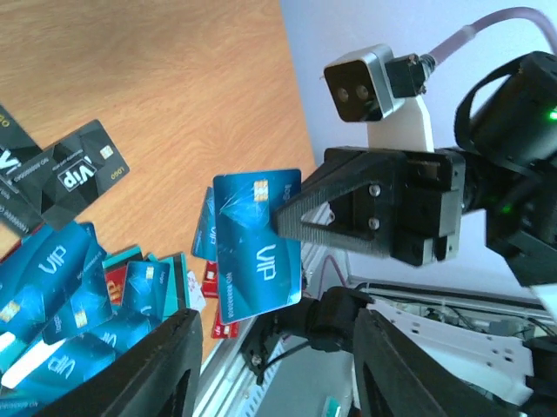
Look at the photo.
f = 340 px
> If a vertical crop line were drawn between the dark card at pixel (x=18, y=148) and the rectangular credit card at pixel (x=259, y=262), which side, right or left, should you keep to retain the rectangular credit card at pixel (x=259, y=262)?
Right.
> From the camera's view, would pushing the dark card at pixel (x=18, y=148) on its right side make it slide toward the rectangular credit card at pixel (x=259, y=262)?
No.
